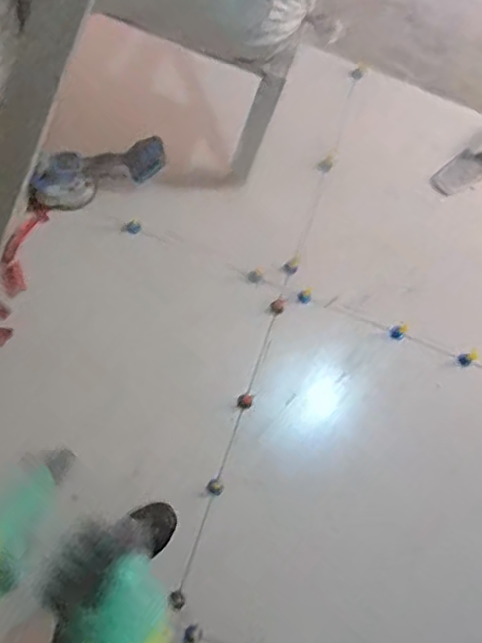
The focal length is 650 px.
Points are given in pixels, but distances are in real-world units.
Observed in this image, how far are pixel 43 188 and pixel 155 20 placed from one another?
449mm

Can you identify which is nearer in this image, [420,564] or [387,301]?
[420,564]

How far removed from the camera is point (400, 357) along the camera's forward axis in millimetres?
1527

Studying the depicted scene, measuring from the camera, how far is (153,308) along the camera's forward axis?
1507 mm

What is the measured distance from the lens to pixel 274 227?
1.54 metres

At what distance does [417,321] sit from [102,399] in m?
0.76

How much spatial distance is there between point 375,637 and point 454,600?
0.629 feet

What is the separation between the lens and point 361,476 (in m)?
1.46

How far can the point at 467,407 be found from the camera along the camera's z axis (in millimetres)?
1528

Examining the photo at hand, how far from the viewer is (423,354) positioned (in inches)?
60.73

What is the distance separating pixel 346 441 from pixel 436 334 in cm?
34.1

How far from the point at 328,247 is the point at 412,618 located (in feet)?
2.74

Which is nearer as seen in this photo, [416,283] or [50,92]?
[50,92]

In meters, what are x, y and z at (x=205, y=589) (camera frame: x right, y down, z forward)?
(-0.070, 0.523, 1.265)

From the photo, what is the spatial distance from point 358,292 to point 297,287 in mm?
151

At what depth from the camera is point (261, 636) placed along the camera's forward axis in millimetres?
1268

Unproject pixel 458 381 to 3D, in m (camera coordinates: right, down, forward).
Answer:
(0.502, 0.139, 1.539)

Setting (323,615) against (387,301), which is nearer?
(323,615)

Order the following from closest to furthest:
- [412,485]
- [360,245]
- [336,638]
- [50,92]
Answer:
[50,92], [336,638], [412,485], [360,245]

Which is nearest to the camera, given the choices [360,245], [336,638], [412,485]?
[336,638]

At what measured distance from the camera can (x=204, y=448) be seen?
1.40 meters

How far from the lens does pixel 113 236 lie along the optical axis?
1503 mm

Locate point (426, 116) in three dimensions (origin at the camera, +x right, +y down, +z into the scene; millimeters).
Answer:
(497, -551, 1775)
